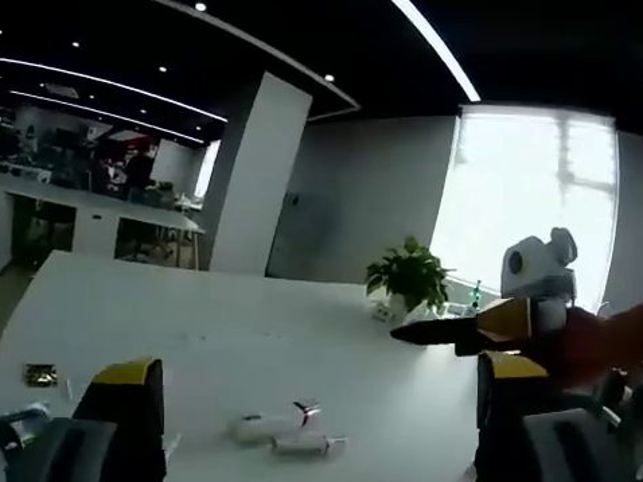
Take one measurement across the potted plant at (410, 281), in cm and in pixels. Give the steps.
Actual span ≈ 28.9 cm
Endpoints: (389, 308), (431, 255)
Span in pixels = √((431 - 389)² + (308 - 255)²) = 68 px
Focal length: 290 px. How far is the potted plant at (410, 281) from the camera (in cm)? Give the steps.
Distance = focal length · actual span / span in pixels = 290 · 28.9 / 68 = 123.2 cm
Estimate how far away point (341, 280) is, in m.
3.19
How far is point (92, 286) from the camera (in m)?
0.62
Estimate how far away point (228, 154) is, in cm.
289.0
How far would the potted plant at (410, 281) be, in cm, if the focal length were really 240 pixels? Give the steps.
Distance = focal length · actual span / span in pixels = 240 · 28.9 / 68 = 102.0 cm
